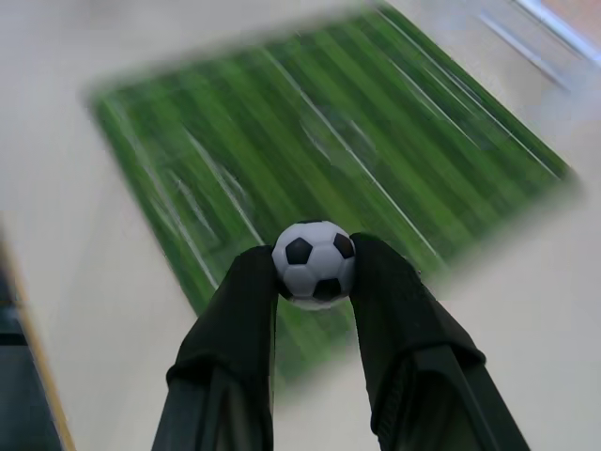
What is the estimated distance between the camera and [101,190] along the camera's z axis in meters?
0.19

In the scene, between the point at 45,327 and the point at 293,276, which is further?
the point at 45,327

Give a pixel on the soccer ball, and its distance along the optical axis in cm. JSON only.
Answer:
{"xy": [315, 264], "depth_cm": 8.7}

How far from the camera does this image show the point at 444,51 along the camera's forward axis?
0.27 m

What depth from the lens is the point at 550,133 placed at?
0.774 ft

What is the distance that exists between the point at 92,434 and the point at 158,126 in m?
0.16

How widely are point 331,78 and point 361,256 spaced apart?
7.47 inches

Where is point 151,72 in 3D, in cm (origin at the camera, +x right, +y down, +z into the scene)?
(-9.2, -9.7, 23.7)

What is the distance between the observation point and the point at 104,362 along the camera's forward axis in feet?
0.51

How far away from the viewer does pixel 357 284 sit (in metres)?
0.09

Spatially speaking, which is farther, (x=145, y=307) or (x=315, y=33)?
(x=315, y=33)

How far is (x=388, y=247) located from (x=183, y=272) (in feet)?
0.38

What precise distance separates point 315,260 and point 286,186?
11.9cm

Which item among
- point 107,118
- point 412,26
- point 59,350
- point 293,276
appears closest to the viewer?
point 293,276

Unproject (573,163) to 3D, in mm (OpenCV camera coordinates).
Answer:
(171, -37, 226)

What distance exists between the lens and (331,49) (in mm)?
259

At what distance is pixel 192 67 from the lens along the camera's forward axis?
0.24m

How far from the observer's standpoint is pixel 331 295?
0.09 m
